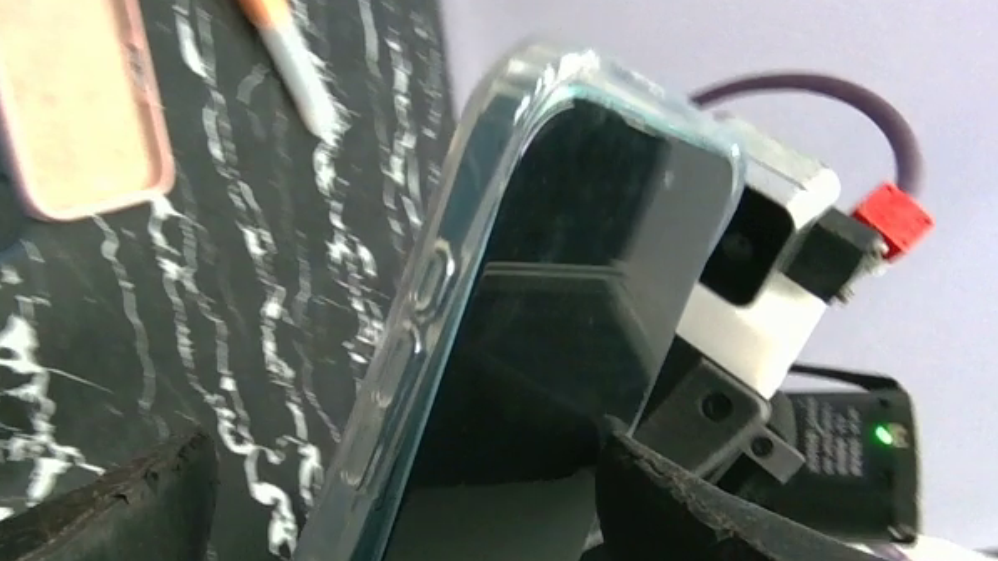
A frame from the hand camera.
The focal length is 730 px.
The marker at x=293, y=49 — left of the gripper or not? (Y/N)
Y.
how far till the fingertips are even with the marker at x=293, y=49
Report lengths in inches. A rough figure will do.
12in.
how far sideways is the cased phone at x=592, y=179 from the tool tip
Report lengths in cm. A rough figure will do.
Right by 3cm.
